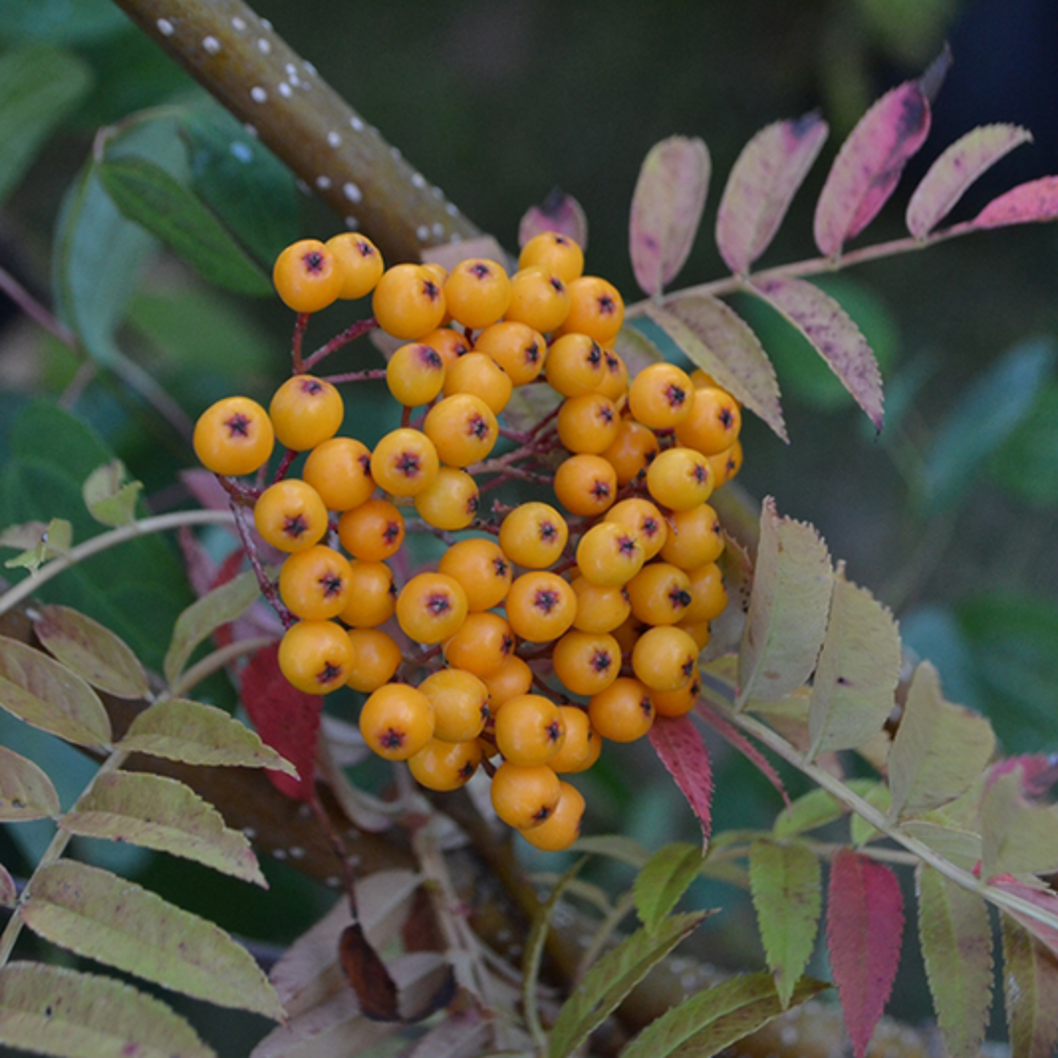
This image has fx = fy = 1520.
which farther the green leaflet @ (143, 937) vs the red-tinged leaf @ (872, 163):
The red-tinged leaf.
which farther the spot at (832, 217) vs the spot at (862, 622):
The spot at (832, 217).
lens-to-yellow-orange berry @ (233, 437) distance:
18.3 cm.
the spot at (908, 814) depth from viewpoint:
19.7 cm.
